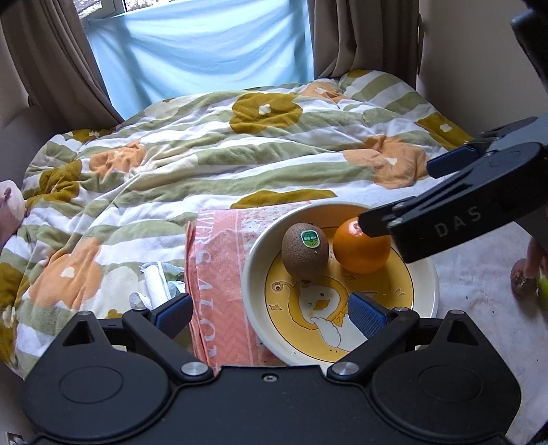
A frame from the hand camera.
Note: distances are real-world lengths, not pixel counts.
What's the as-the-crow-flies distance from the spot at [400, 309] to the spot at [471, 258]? about 0.265 metres
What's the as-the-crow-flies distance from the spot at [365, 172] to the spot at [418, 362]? about 0.647 metres
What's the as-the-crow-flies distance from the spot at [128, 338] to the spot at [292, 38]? about 1.522 metres
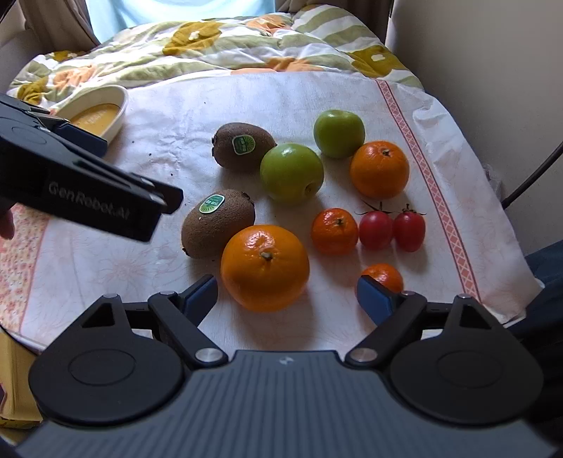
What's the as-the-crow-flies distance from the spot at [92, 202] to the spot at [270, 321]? about 0.151 metres
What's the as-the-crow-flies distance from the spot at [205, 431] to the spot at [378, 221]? about 0.201 metres
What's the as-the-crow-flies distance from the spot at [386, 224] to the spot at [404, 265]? about 0.045 metres
